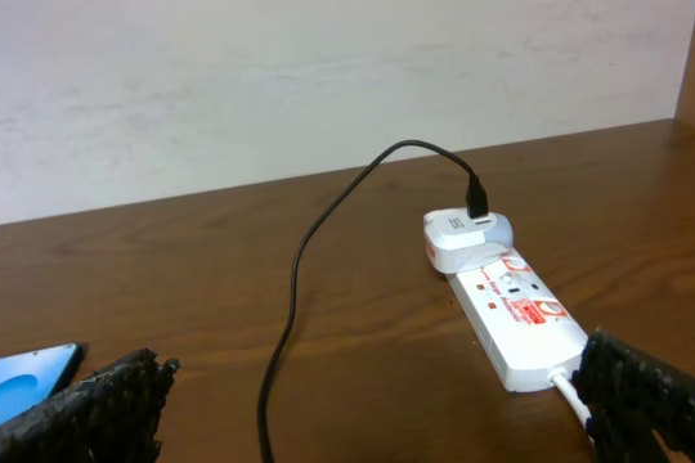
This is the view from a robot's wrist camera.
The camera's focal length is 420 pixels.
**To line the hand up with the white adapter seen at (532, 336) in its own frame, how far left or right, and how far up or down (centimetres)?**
In the gripper frame, pointing the fingers straight at the white adapter seen at (532, 336) calls for a shift of 11.6 centimetres to the right and 11.0 centimetres down.

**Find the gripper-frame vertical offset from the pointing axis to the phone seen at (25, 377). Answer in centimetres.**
For the arm to point straight at the phone seen at (25, 377), its up/down shift in the gripper frame is 17.1 centimetres down.

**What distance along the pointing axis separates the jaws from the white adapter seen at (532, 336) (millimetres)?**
The remaining forward travel before the fingers are even with the white adapter seen at (532, 336) is 153 millimetres.

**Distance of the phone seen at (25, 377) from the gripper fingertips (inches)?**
From the end effector fingertips to the phone seen at (25, 377) it is 14.2 inches.

